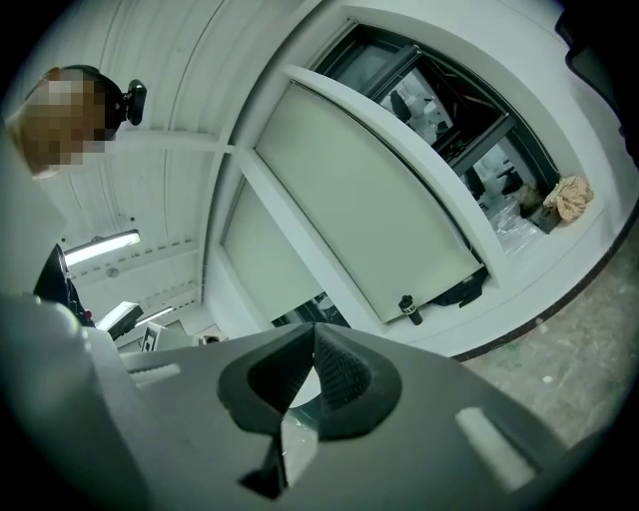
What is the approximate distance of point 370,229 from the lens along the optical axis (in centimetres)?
87.2

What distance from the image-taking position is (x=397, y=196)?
74.8 cm

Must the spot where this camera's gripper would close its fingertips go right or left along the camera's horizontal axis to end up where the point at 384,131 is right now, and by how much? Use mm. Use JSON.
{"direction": "right", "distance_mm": 318}

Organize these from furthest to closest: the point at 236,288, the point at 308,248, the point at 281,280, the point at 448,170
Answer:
the point at 236,288, the point at 281,280, the point at 308,248, the point at 448,170

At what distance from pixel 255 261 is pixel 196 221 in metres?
1.13

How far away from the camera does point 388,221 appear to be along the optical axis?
80.5 cm

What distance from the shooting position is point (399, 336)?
769 mm

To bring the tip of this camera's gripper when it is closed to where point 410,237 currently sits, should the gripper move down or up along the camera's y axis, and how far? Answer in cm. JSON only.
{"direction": "up", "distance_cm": 12.9}

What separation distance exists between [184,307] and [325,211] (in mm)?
5229

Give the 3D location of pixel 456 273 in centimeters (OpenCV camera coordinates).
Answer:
(75.5, 12.9, 65.1)

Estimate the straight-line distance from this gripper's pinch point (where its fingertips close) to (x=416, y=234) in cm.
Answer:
84.6

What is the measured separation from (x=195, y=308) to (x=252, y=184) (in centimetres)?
474.3

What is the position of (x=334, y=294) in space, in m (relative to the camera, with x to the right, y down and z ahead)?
(0.105, 0.302, 0.994)

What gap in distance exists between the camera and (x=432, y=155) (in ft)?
1.60

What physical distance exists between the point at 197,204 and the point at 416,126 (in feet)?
14.89

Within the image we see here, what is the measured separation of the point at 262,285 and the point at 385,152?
1790mm

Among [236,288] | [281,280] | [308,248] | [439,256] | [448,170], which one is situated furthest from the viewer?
[236,288]

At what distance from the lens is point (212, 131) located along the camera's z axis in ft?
3.32

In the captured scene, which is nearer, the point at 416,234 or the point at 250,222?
the point at 416,234

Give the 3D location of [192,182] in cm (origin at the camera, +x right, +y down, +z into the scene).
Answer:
(-141.6, -76.2, 128.5)

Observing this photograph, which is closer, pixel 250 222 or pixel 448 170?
pixel 448 170

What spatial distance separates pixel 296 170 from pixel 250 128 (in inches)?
25.17

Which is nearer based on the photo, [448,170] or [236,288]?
[448,170]

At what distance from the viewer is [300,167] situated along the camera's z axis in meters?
1.03

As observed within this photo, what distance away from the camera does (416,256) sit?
30.01 inches

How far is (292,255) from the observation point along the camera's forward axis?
1321 millimetres

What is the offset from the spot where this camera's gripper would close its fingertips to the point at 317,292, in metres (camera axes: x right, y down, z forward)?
(-0.015, 0.313, 1.159)
